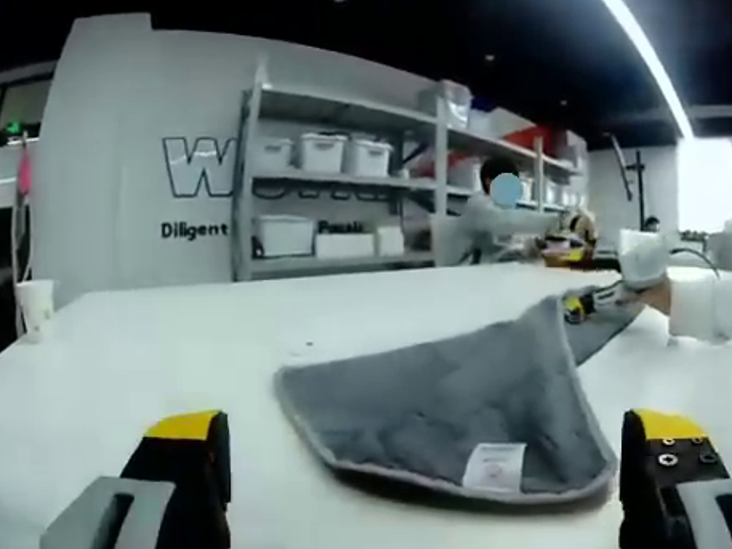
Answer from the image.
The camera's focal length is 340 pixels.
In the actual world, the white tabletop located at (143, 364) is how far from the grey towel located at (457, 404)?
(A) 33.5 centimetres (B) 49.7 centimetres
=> A
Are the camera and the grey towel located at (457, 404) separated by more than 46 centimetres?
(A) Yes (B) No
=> B
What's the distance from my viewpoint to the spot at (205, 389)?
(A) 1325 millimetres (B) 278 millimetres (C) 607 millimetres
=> B
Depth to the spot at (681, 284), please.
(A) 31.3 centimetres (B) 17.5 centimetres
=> A
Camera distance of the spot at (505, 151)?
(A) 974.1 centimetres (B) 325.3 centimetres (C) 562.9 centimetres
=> B
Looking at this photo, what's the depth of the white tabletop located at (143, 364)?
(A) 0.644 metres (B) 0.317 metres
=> B
